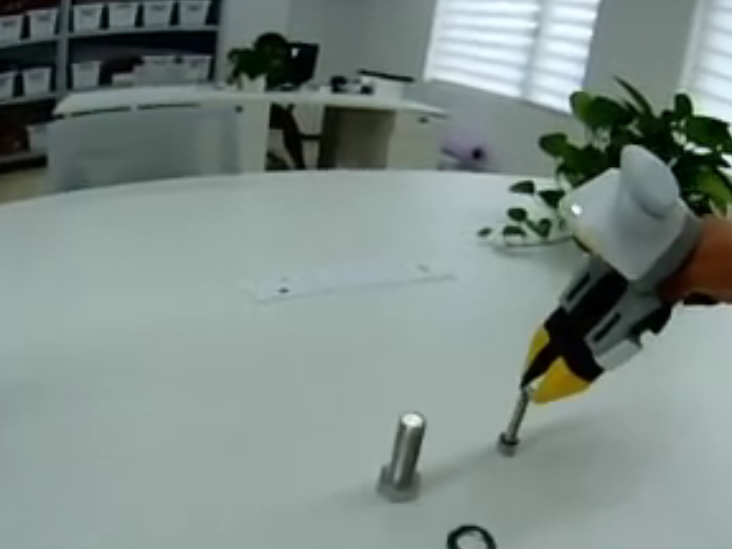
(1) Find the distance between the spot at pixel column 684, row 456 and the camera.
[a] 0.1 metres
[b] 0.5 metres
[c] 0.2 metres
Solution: [b]
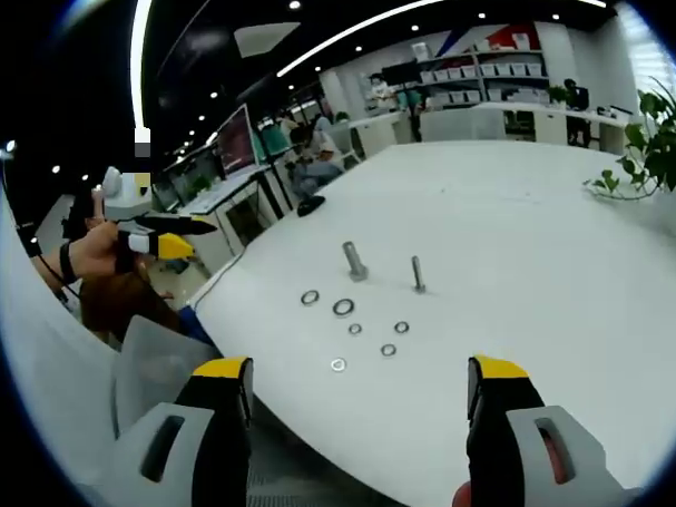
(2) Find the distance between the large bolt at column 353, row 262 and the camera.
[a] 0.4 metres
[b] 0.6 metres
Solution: [a]
